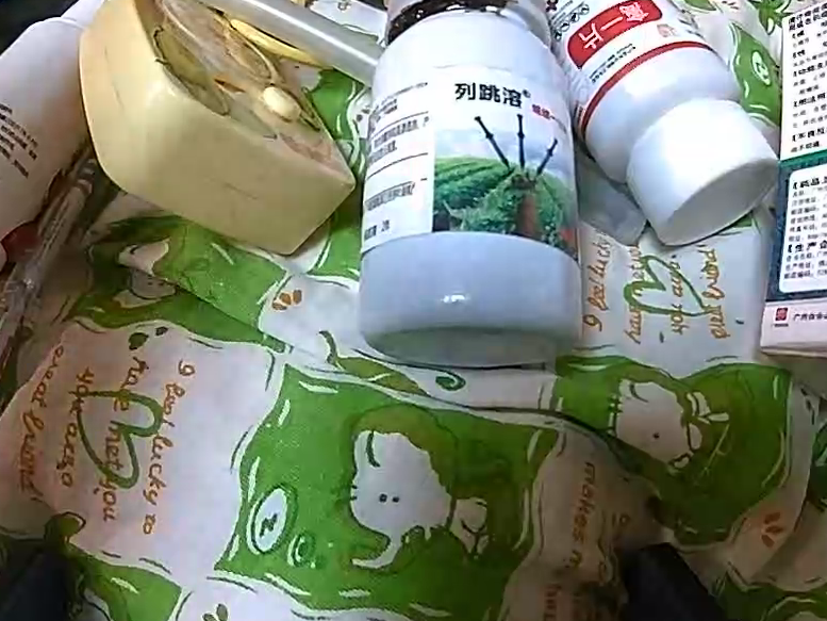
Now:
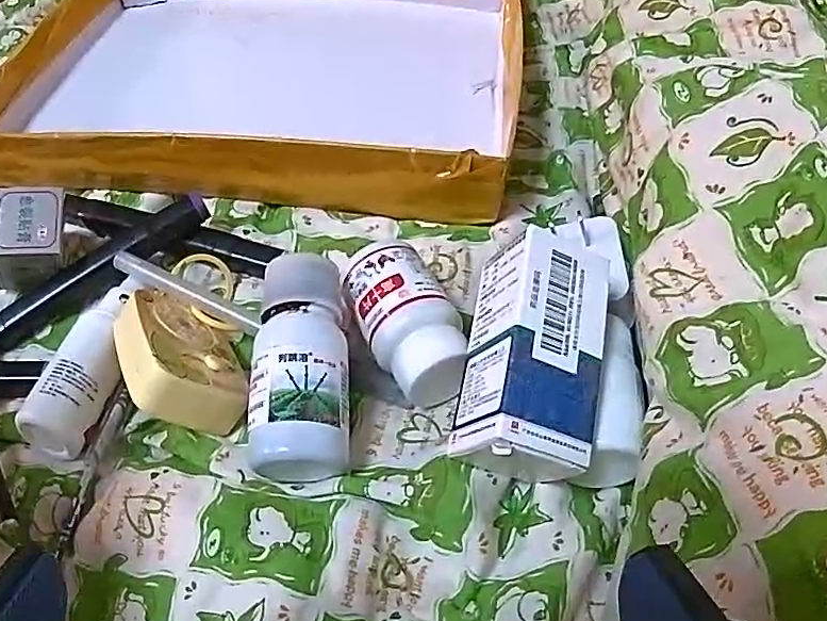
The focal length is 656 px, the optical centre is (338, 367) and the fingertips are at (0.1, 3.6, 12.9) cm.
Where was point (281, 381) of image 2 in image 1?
[465, 141]
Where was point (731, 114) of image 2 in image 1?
out of view
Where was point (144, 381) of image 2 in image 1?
[131, 126]
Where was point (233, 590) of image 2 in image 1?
out of view
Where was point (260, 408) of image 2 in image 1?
[403, 198]
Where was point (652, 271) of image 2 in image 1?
out of view
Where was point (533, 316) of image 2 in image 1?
out of view
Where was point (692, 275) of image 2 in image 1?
out of view
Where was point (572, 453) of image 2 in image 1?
out of view
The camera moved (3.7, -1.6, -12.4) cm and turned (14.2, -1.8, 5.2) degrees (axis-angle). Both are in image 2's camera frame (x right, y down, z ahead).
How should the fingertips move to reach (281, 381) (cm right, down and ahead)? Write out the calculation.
Match in image 1: (465, 141)
Lens distortion: small
Without the rotation = (465, 141) rotated by (-14.2, 1.8, -5.2) degrees = (466, 300)
Shift in x = 466 - 281 = 185 px
Pixels from centre = 466 - 338 = 128 px
Depth = (focal length × move right - pixels from centre × move ahead) / shift = (656 × 3.7 - 128 × (-12.4)) / 185 = (2427.2 - (-1587.2)) / 185 = 4014.4 / 185 = 21.7 cm
Right of the camera = (x - centre x) × depth / focal length = (281 - 338) × 21.7 / 656 = -1.9 cm
Down from the camera = (y - centre y) × depth / focal length = (381 - 367) × 21.7 / 656 = 0.5 cm
From the fingertips = (right, down, depth) - fingertips = (-1.9, 0.5, 21.7) - (0.1, 3.6, 12.9) = (-2.0, -3.1, 8.8) cm
Between the fingers? no
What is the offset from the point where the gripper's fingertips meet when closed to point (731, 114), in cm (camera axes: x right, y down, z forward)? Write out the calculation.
Match in image 1: out of view, so can't triangulate
Depth by eye ≈ 18.8 cm
Right of the camera ≈ 13.8 cm
Down from the camera ≈ -8.9 cm
From the fingertips = (right, down, depth) - fingertips = (13.8, -8.9, 18.8) - (0.1, 3.6, 12.9) = (13.7, -12.5, 5.9) cm
Between the fingers? no
